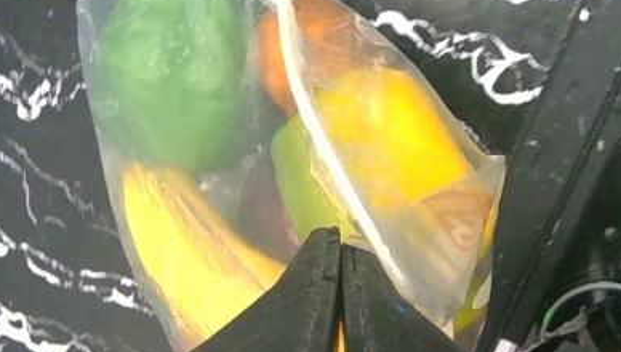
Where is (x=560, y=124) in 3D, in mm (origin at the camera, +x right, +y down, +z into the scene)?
(124, -26, 334)

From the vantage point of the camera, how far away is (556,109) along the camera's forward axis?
333mm

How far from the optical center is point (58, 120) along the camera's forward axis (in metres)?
0.429

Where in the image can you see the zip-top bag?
[436, 212]

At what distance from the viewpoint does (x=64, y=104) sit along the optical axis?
1.395 feet

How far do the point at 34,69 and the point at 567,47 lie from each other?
1.009 feet

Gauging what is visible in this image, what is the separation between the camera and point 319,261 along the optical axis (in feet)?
0.394

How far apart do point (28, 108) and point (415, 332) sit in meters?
0.398

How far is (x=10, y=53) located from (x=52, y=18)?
3.9 cm

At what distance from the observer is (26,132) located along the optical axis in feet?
1.439

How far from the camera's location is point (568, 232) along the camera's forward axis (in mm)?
343

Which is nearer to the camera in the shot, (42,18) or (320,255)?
(320,255)

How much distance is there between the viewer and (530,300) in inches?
14.04

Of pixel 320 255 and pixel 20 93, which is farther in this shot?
pixel 20 93

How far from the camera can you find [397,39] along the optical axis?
0.348 m

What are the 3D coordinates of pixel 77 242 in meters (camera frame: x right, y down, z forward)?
(-0.146, 0.042, 0.445)

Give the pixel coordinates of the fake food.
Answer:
[172, 60]

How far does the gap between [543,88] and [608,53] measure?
0.034 m
